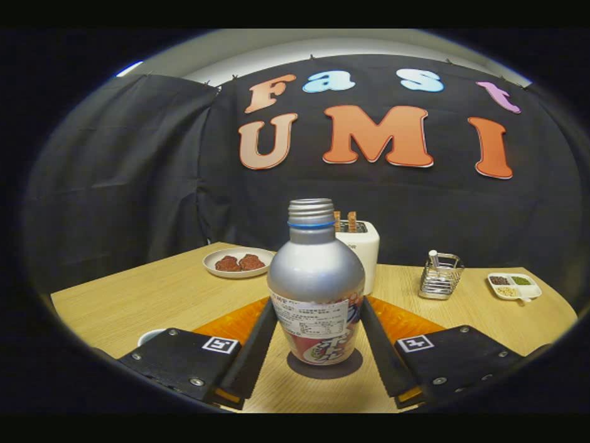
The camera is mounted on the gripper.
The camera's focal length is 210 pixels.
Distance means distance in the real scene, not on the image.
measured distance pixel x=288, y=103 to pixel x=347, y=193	49 cm.
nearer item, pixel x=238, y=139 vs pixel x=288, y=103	Pixel x=288, y=103.
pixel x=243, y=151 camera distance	83 cm.
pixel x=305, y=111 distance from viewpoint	67 cm.
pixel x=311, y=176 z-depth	72 cm.
